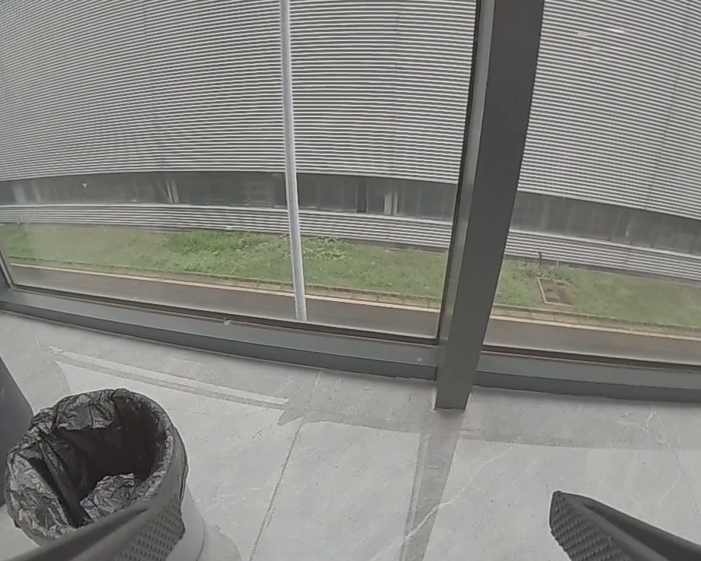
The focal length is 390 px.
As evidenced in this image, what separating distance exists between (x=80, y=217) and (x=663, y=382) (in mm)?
1514

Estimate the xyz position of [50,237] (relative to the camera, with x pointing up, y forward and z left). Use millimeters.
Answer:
(135, 989, 874)

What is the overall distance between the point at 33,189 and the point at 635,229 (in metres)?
1.478

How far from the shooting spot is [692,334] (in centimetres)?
74.6

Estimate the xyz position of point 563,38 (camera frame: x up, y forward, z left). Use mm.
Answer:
(403, 547, -347)

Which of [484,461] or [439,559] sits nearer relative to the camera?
[439,559]

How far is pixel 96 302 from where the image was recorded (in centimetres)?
104.6

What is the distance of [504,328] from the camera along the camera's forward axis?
844mm

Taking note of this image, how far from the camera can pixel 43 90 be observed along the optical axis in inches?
30.21

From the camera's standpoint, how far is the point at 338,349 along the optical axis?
0.884 m

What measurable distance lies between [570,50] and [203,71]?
66.2 cm

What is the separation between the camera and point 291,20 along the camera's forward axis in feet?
2.050

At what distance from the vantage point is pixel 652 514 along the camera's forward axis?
1.730ft

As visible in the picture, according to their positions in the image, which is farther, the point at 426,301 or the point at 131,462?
the point at 426,301

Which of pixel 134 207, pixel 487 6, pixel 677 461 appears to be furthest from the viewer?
pixel 134 207

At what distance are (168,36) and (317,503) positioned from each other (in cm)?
90.5

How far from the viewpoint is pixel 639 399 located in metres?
0.765

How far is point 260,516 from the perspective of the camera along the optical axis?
0.581 metres

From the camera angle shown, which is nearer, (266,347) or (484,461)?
(484,461)

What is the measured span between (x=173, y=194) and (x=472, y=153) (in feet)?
2.099

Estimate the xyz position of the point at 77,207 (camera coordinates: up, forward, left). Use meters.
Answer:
(0.198, 0.917, 0.720)

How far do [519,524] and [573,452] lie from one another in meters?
0.205

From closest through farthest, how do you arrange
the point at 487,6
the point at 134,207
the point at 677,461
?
the point at 487,6
the point at 677,461
the point at 134,207
